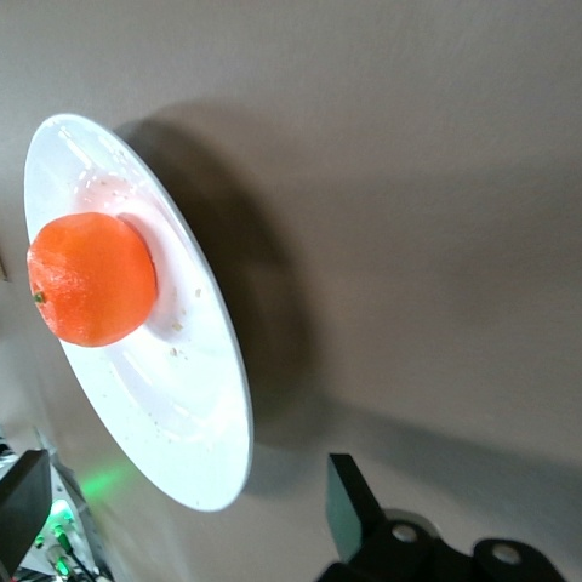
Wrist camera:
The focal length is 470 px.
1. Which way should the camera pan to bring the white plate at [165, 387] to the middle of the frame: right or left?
Left
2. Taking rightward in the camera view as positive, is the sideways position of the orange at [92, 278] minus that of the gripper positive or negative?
Negative
